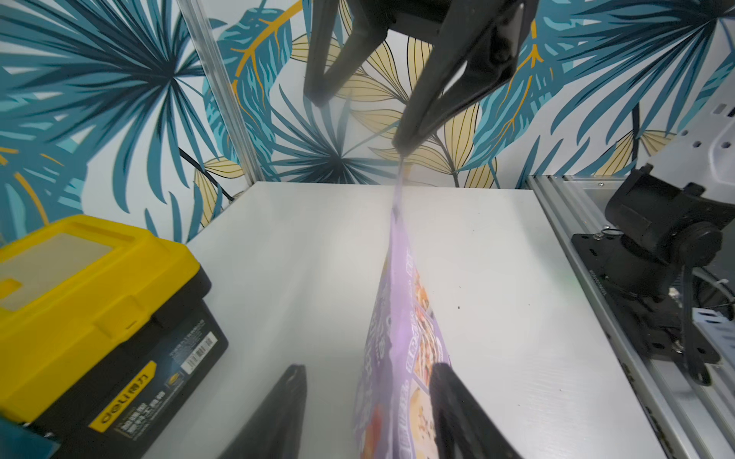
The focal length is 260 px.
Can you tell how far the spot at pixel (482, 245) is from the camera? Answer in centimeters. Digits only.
45.1
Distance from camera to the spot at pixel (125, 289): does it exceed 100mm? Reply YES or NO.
YES.
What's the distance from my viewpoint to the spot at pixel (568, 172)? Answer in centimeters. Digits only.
59.3
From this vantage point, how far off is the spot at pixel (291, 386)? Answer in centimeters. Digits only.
8.0
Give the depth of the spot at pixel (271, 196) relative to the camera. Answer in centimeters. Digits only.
66.8
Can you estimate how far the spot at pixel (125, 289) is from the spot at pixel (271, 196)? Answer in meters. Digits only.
0.469
